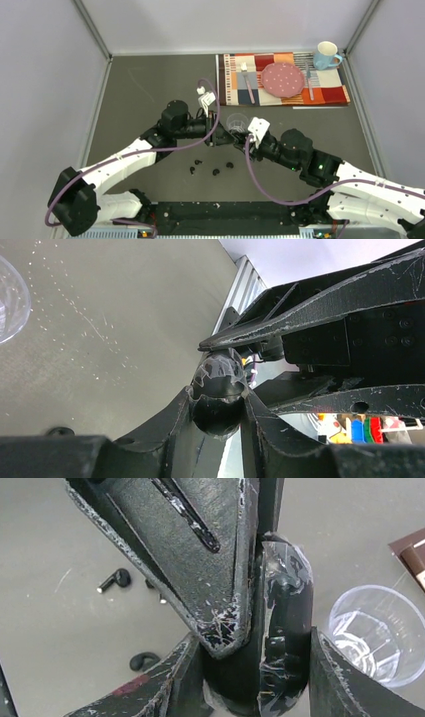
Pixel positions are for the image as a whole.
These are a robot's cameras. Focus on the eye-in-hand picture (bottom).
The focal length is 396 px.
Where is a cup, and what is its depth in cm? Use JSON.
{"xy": [380, 636], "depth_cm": 36.5}
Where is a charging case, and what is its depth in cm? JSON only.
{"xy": [284, 606], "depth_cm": 13.0}
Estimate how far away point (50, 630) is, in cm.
34.9
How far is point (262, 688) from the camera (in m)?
0.132
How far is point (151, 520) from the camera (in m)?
0.129
